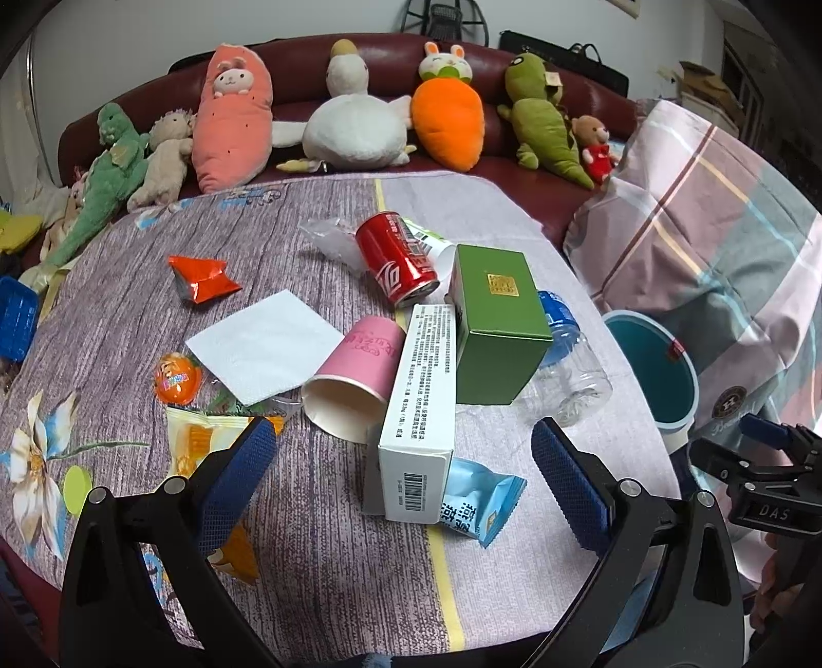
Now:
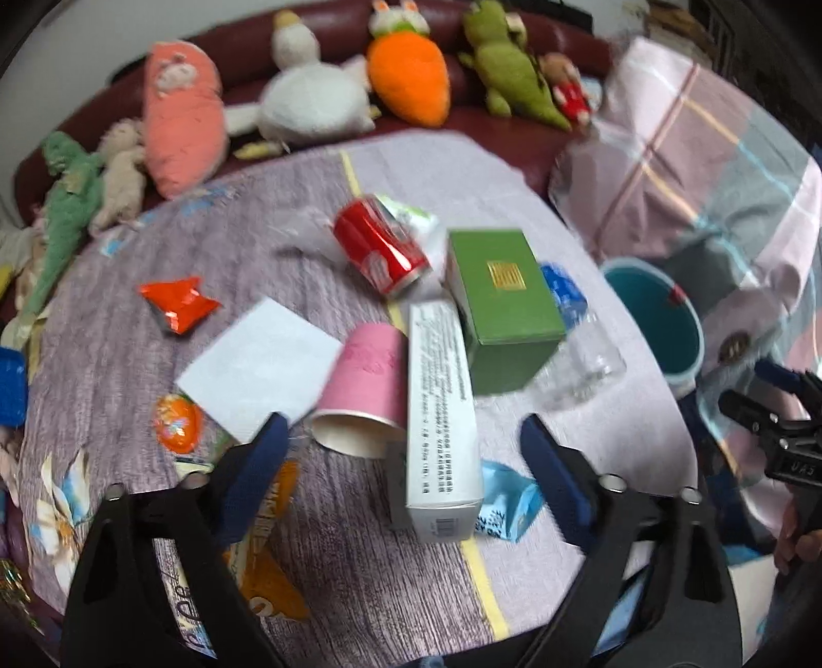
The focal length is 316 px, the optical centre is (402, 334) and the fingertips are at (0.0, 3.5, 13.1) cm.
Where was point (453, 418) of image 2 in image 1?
[435, 385]
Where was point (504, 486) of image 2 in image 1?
[480, 486]
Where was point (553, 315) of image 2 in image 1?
[542, 324]
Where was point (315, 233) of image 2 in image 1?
[339, 239]
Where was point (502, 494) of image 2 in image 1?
[476, 491]
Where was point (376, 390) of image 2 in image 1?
[370, 367]
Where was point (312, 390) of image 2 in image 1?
[310, 368]
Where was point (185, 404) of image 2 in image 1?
[188, 364]
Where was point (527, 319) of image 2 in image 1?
[516, 321]
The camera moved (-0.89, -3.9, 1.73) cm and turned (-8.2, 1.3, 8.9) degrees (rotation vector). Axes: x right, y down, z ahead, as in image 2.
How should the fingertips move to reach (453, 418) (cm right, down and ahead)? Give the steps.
Match in image 1: (435, 385)
Lens distortion: small
With the camera's turn undone = (435, 385) rotated by (8.2, -1.3, -8.9) degrees = (431, 334)
Shift in y = 334 − 418 = -84 px
Pixels from centre = 334 − 334 = 0 px
Depth = (focal length × move down − pixels from centre × move ahead) / shift = (316 × (-3.9) − 0 × 1.73) / (-84) = (-1232.4 − 0) / (-84) = -1232.4 / (-84) = 14.7 cm
Right of the camera = (x − centre x) × depth / focal length = (453 − 402) × 14.7 / 316 = 2.4 cm
Down from the camera = (y − centre y) × depth / focal length = (418 − 334) × 14.7 / 316 = 3.9 cm
Offset = (right, down, depth) − fingertips = (2.4, 3.9, 14.7) − (0.0, 3.5, 13.1) = (2.4, 0.4, 1.6) cm
Between the fingers? maybe
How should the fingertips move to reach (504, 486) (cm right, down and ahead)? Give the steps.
Match in image 1: (480, 486)
Lens distortion: too large to triangulate
Depth by eye ≈ 18.6 cm
Right of the camera ≈ 6.8 cm
Down from the camera ≈ 10.2 cm
Offset = (right, down, depth) − fingertips = (6.8, 10.2, 18.6) − (0.0, 3.5, 13.1) = (6.8, 6.7, 5.5) cm
Between the fingers? no
